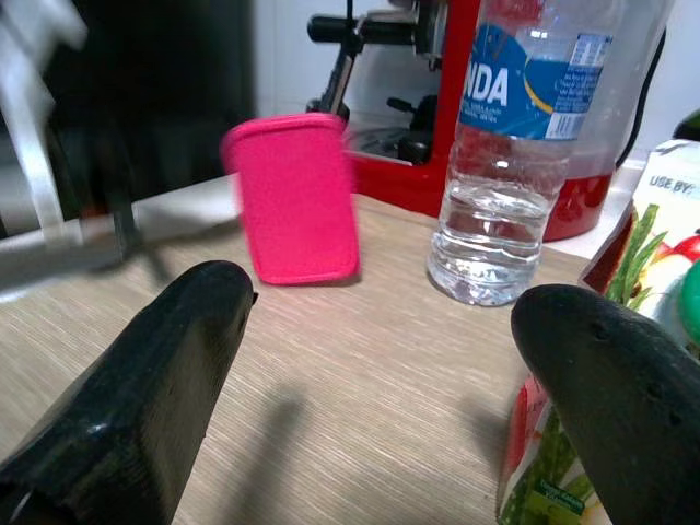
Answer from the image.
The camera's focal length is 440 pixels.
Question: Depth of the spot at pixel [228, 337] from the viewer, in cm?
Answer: 9.2 centimeters

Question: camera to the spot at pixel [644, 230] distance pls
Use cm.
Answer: 11.4 centimeters

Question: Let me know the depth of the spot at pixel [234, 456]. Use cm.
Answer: 15.4 centimeters

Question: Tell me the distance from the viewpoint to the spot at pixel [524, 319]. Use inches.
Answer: 3.9 inches

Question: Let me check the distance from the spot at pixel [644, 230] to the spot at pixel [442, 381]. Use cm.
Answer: 10.6 centimeters

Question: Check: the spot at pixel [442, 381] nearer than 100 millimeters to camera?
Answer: No

